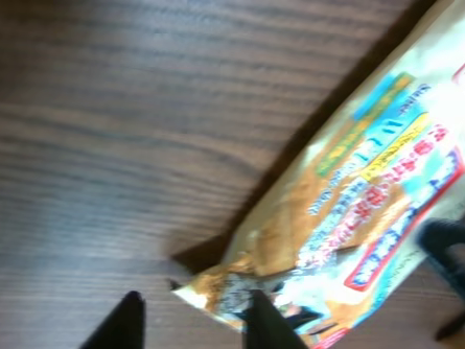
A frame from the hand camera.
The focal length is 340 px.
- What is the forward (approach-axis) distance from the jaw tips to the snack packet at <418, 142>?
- 6.5 cm
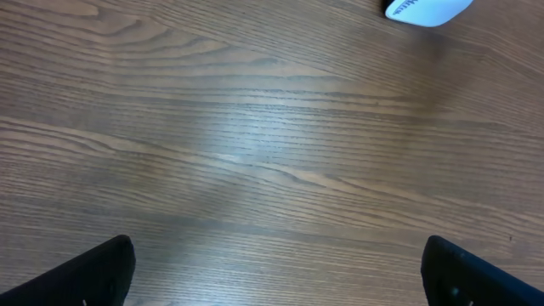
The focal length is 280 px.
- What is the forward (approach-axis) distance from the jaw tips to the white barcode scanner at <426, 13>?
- 29.9 cm
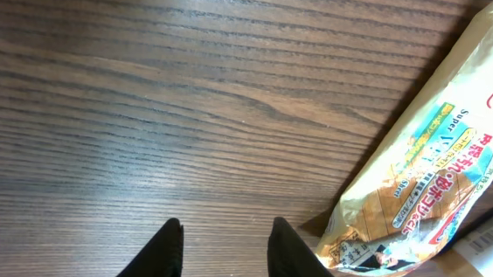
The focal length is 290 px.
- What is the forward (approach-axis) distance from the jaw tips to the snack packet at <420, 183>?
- 9.2 cm
